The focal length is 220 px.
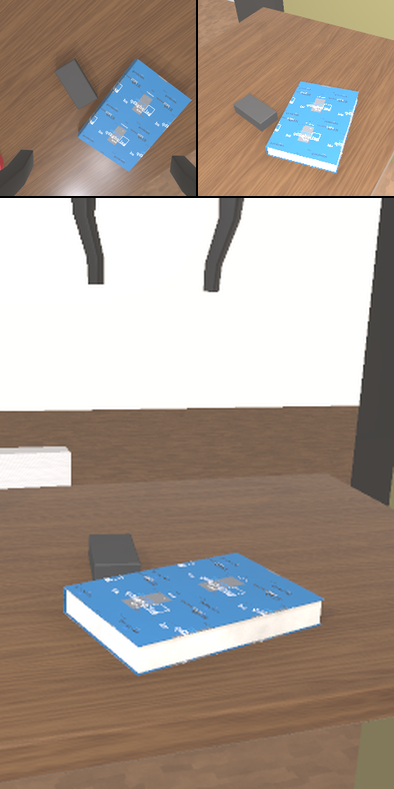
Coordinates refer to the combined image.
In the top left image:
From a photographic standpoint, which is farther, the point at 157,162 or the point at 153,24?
the point at 157,162

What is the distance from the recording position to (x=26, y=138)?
464mm

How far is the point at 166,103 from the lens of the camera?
42.8 cm

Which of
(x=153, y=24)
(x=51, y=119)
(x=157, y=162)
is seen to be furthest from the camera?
(x=157, y=162)

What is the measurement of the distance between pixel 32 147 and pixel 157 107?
0.905 feet

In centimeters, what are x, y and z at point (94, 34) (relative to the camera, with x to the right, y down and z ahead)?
(-0.7, -12.3, 41.6)

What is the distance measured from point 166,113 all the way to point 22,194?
37.2cm

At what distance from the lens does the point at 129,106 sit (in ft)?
1.401

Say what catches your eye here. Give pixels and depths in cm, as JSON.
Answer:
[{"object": "book", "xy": [133, 115], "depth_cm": 43.2}, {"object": "block", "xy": [76, 83], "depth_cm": 41.2}]

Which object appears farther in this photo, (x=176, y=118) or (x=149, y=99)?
(x=176, y=118)

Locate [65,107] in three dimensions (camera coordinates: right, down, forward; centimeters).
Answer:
(-6.8, 2.0, 45.0)

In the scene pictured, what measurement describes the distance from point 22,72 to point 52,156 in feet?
0.633

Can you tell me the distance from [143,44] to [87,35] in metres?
0.109

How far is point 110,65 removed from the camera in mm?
432

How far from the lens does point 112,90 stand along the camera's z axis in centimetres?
43.2

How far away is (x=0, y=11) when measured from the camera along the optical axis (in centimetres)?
40.0

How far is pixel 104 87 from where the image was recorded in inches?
17.40

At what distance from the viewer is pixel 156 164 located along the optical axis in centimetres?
48.9
